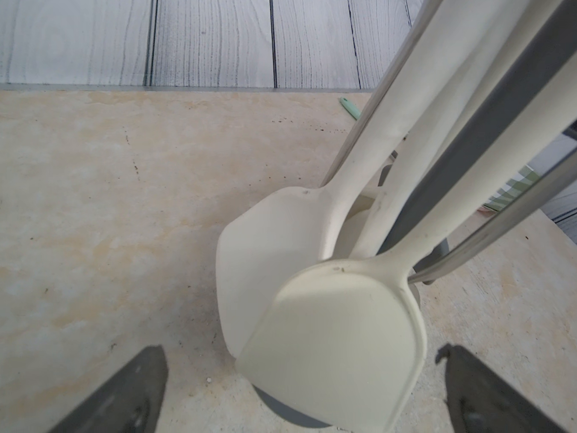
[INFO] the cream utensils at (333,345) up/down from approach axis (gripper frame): Down: 0.05 metres.
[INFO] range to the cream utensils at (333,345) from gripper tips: 0.07 metres.
